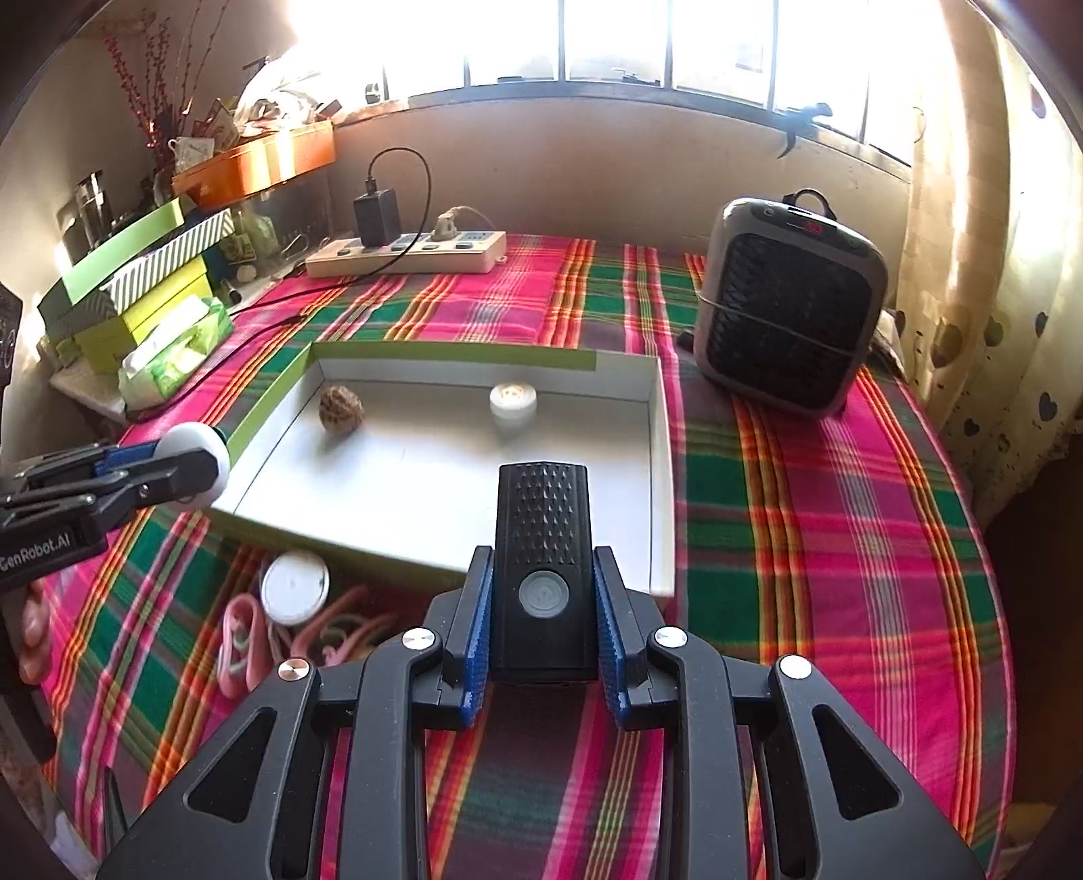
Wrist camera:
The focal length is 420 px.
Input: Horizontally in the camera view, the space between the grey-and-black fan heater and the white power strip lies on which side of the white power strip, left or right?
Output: right
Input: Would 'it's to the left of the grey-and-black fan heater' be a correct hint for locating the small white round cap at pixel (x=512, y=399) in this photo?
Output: yes
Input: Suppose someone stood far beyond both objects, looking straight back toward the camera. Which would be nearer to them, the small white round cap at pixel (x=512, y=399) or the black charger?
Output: the black charger
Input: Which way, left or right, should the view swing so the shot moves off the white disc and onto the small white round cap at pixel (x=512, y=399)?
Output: right
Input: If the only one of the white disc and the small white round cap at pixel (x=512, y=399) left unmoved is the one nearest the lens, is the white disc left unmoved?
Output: yes
